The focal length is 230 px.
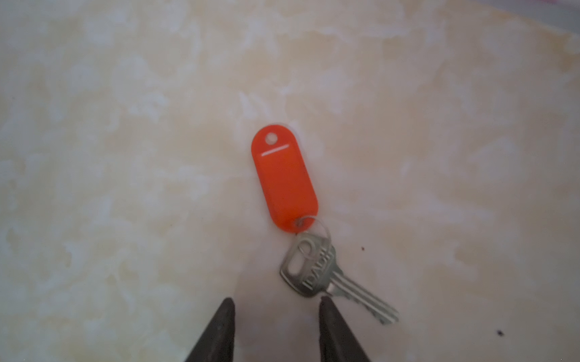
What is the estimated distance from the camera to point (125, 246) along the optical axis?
10.2 centimetres

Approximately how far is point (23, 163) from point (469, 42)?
23.4 cm

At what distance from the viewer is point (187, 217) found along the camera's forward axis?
10.4 centimetres

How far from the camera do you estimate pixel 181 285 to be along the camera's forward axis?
100 millimetres

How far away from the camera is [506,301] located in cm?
10.2

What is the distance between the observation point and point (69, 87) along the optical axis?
0.113m

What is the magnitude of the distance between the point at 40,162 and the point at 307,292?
145 millimetres

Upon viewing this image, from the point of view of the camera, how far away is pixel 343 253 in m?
0.104

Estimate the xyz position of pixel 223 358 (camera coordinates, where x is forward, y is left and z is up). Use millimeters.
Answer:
(75, 23, -56)

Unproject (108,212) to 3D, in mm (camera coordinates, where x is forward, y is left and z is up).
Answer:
(104, 88, -14)

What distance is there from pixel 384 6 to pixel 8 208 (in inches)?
8.43

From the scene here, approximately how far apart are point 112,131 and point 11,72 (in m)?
0.069

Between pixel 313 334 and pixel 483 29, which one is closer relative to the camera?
pixel 313 334

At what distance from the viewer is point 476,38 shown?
0.121 m

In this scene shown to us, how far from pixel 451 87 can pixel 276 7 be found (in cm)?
9.7

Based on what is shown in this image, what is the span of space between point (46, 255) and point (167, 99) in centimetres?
9.1

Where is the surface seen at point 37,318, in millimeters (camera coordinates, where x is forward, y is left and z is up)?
(96, 116, -59)

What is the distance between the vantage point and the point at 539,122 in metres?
0.115

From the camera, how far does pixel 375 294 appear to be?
0.101 meters
